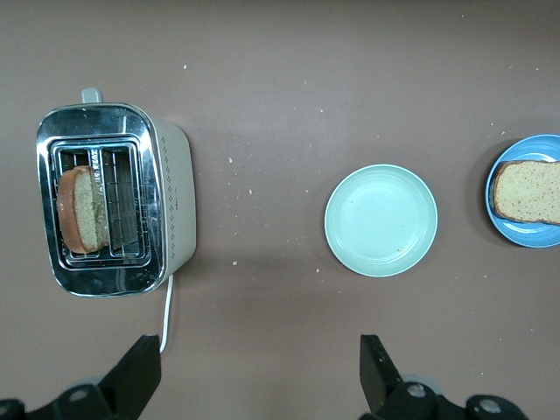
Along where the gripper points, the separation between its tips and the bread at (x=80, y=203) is 23.2 centimeters.
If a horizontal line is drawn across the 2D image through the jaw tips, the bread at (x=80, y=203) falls above it.
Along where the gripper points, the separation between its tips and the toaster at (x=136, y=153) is 26.3 centimeters.
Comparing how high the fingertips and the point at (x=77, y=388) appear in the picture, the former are higher.
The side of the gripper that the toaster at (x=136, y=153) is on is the left.
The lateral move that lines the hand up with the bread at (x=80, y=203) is 22.5 centimeters to the left.
